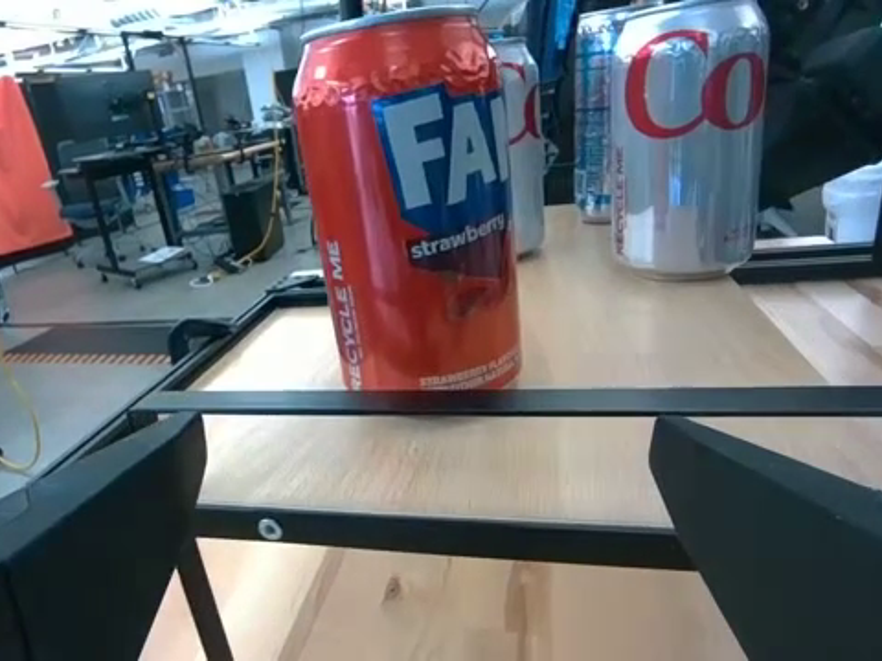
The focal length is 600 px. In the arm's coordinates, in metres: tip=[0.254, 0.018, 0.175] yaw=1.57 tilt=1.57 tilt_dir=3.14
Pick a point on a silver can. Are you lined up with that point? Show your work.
Silver can: pixel (691, 44)
Where the gripper would land if it went straight down: below the picture
Gap right in the picture ≈ 0.132 m
Gap up in the picture ≈ 0.178 m
Picture right, in the arm's axes = (cos(yaw), sin(yaw)) = (cos(1.57), sin(1.57)) = (0.001, 1.000)
Picture up, in the arm's axes = (-sin(yaw), cos(yaw)) = (-1.000, 0.001)
Move = gap right * picture right + gap up * picture up = 0.132 * (0.001, 1.000) + 0.178 * (-1.000, 0.001) = (-0.178, 0.132) m
Target = tip + move = (0.254, 0.018) + (-0.178, 0.132) = (0.076, 0.150) m
Length of the move = sqrt((-0.178)^2 + 0.132^2) = 0.222 m
Lined up (within 0.02 m)? 0.222 >= 0.02, so no
